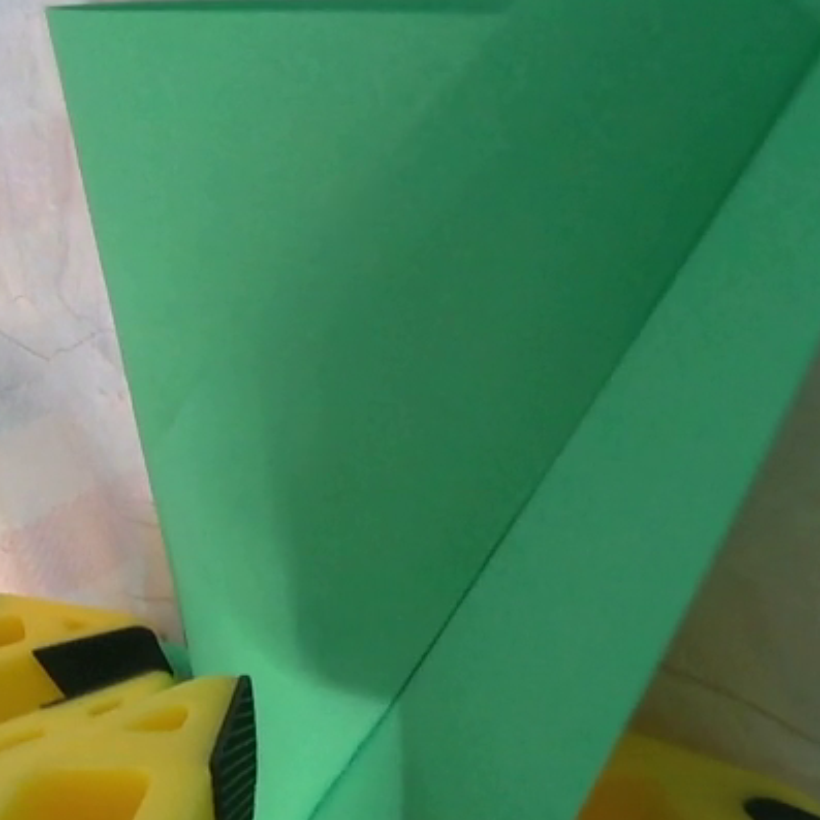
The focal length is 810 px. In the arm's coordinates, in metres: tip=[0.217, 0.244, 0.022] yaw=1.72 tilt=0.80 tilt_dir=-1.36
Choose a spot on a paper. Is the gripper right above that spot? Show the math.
Paper: at (451, 463)
Going straight down, the gripper lands at: (364, 691)
Offset right in the picture: about 0.009 m
Offset up in the picture: about 0.036 m
Picture right, in the arm's axes = (cos(yaw), sin(yaw)) = (cos(1.72), sin(1.72)) = (-0.149, 0.989)
Picture up, in the arm's axes = (-sin(yaw), cos(yaw)) = (-0.989, -0.149)
Move = offset right * picture right + offset up * picture up = 0.009 * (-0.149, 0.989) + 0.036 * (-0.989, -0.149) = (-0.037, 0.004) m
Goal = tip + move = (0.217, 0.244) + (-0.037, 0.004) = (0.180, 0.248) m
Distance to move = sqrt((-0.037)^2 + 0.004^2) = 0.037 m
Lined up (within 0.02 m)? 0.037 >= 0.02, so no
